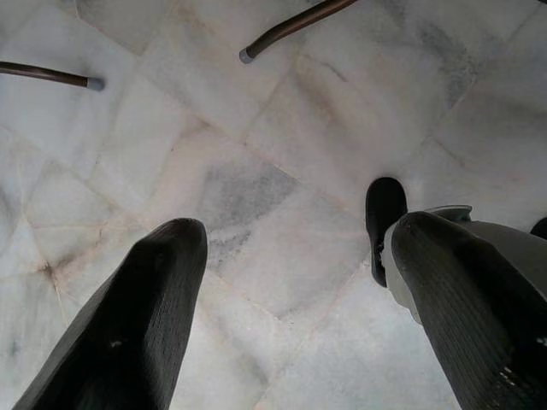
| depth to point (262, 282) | 682mm. |
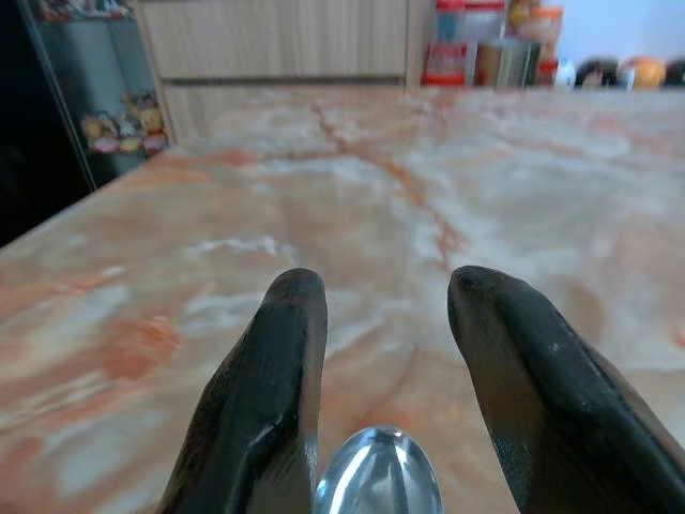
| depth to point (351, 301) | 232mm. |
